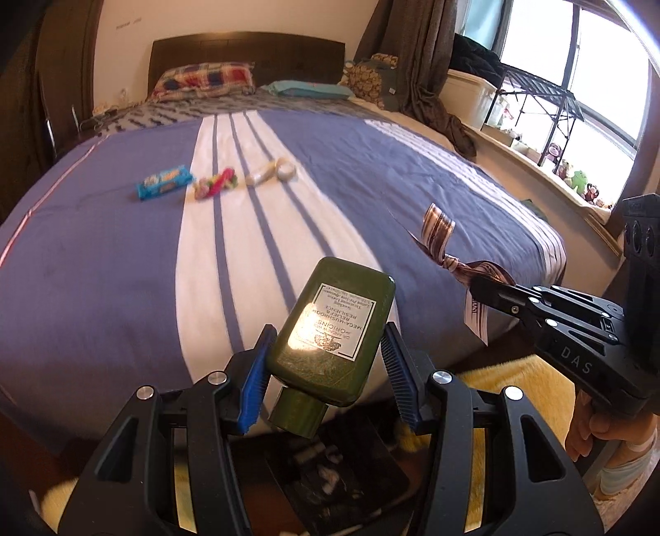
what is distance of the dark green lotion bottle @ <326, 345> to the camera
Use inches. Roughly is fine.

Roughly 4 in from the viewpoint.

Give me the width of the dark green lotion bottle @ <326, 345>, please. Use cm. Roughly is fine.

About 4 cm across.

